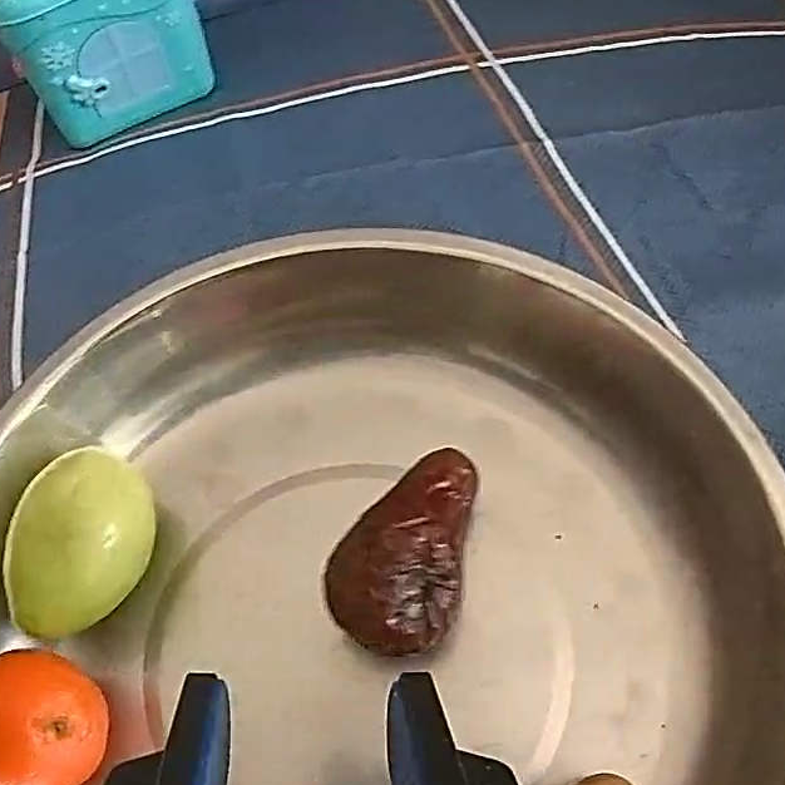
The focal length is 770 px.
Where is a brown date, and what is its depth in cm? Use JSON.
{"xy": [403, 553], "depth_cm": 17.2}
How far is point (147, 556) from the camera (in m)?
0.202
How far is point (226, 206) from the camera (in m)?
0.255
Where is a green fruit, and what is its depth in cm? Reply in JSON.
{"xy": [79, 541], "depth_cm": 18.5}
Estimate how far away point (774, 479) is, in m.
0.157
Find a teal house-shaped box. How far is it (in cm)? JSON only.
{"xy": [108, 26], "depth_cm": 24.1}
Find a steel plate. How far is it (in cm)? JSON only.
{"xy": [704, 440], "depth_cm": 17.1}
